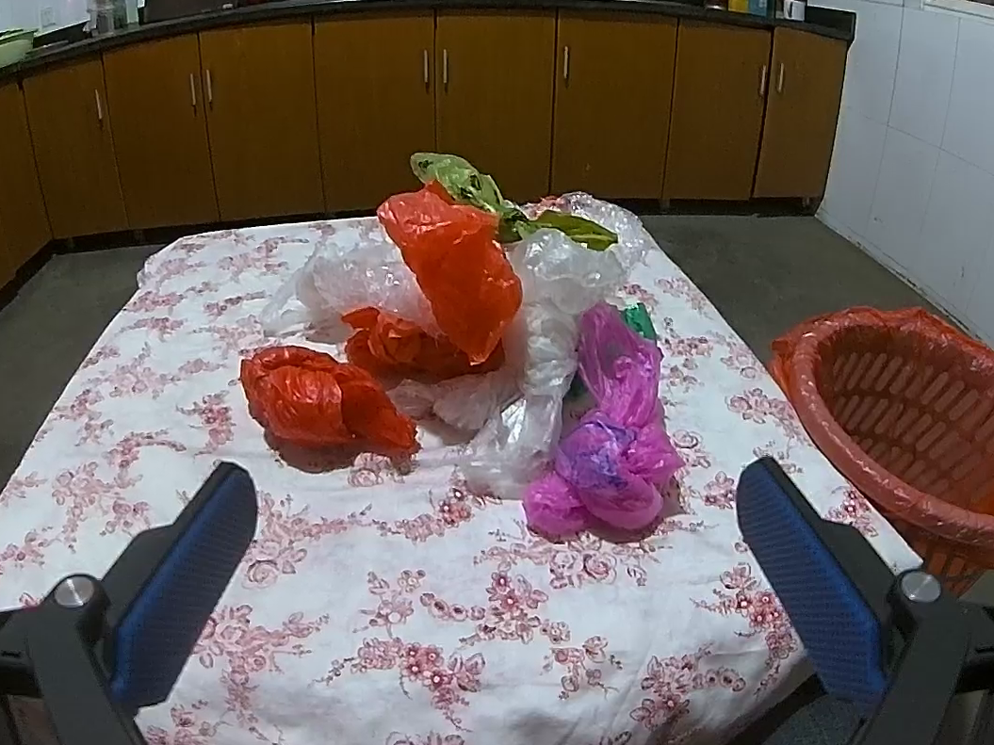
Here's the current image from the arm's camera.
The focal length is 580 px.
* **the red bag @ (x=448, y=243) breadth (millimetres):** 50
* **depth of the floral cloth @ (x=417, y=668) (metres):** 0.216
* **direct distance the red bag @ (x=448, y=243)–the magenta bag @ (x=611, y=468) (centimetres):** 14.4
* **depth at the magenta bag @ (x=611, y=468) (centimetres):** 27.1
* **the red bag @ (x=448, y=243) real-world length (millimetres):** 93
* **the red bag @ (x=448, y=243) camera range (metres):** 0.310
